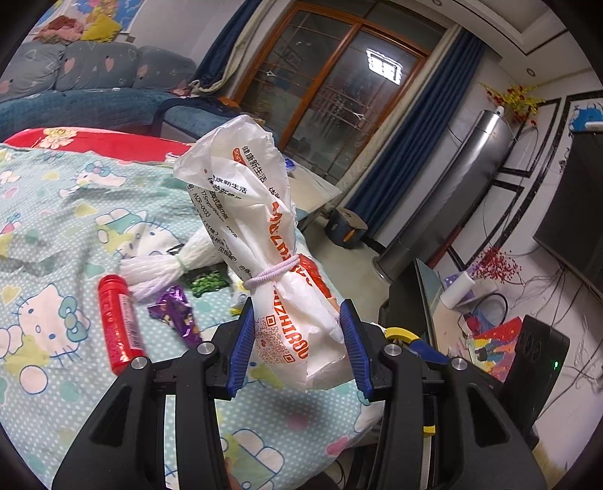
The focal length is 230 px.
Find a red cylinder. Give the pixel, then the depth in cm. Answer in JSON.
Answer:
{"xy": [119, 324], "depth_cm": 13.8}

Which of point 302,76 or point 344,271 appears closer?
point 344,271

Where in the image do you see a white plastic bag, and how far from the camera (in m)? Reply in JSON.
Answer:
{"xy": [264, 234], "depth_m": 0.107}

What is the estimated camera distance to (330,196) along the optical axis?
143.2 cm

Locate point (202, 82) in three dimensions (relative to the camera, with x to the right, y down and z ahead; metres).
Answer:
(-1.050, -1.784, 1.864)

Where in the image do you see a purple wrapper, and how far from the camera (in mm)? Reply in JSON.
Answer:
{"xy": [177, 317], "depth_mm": 178}

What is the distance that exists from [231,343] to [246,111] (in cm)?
295.8

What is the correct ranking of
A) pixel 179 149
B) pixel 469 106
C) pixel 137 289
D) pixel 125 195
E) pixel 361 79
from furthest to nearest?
pixel 361 79 > pixel 469 106 > pixel 179 149 > pixel 125 195 > pixel 137 289

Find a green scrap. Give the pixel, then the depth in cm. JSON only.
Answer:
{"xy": [209, 283], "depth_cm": 24.9}

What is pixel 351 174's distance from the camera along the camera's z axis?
199.5 centimetres

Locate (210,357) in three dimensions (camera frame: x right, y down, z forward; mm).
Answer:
(-31, 38, 70)

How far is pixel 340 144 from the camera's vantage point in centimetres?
226.9

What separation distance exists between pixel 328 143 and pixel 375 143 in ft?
2.07

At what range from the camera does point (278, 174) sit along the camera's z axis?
120mm

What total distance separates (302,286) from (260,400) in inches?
5.65

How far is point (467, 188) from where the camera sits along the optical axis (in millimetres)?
1453

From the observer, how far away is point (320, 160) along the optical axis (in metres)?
2.40

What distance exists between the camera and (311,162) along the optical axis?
2437mm

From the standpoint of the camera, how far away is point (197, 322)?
0.21 metres

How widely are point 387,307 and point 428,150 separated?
55.58 inches

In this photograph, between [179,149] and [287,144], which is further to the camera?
[287,144]
